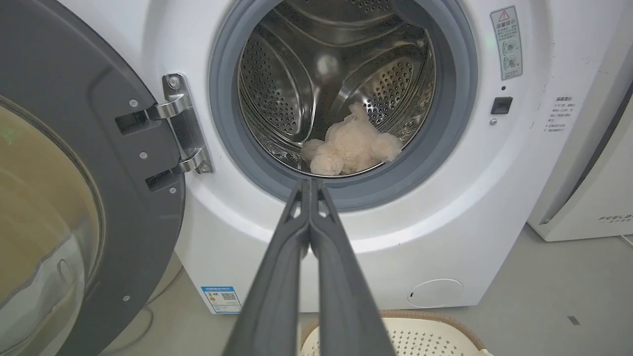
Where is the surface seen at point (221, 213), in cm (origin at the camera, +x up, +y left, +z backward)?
(-6.7, 14.8, -39.1)

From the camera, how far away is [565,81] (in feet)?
0.881

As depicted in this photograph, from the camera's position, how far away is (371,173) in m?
0.443

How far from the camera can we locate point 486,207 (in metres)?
0.370

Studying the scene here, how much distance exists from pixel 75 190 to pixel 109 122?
72 mm

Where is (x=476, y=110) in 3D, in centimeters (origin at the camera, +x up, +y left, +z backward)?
(8.1, -21.3, -31.1)

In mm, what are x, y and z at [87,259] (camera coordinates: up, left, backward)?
(-86, 219, -227)

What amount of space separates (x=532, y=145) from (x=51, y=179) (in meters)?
0.532

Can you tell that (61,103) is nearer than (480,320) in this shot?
Yes

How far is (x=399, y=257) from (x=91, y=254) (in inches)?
17.18

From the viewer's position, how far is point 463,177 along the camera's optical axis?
365 millimetres

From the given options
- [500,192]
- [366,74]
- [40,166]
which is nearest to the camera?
[40,166]

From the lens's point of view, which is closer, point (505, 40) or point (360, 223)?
point (505, 40)

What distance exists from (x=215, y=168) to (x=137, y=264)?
0.157 metres

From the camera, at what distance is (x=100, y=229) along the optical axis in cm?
25.5

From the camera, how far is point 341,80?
2.153ft

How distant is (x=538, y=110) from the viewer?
0.288 meters

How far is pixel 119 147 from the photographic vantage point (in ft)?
0.814

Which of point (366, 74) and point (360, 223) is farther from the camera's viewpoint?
point (366, 74)

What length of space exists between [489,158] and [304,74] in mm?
479

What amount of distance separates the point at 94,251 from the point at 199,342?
0.413 metres

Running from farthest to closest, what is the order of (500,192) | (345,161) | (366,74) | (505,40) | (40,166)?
(366,74) → (345,161) → (500,192) → (505,40) → (40,166)

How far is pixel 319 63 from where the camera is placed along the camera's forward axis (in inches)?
24.94
